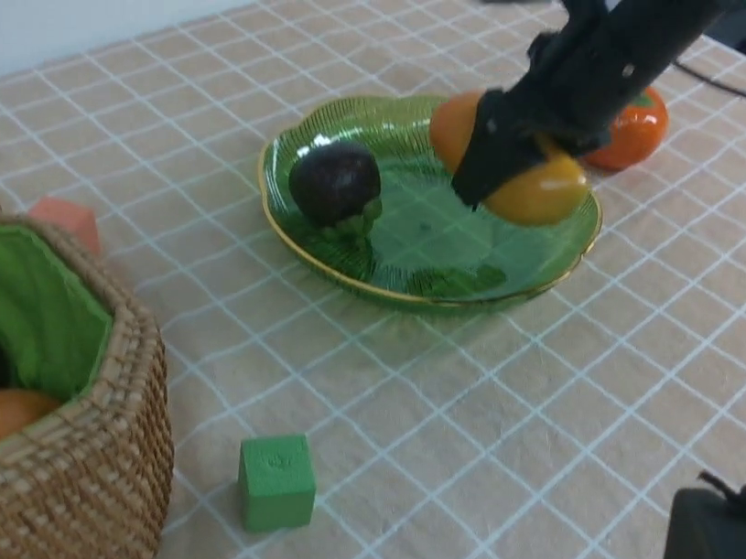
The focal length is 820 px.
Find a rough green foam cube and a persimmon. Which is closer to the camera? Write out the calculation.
Rough green foam cube: at (277, 481), depth: about 41.9 cm
Persimmon: at (640, 124), depth: about 67.6 cm
Depths: 41.9 < 67.6
Answer: rough green foam cube
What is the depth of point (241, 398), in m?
0.49
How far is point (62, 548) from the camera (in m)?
0.34
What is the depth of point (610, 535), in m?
0.46
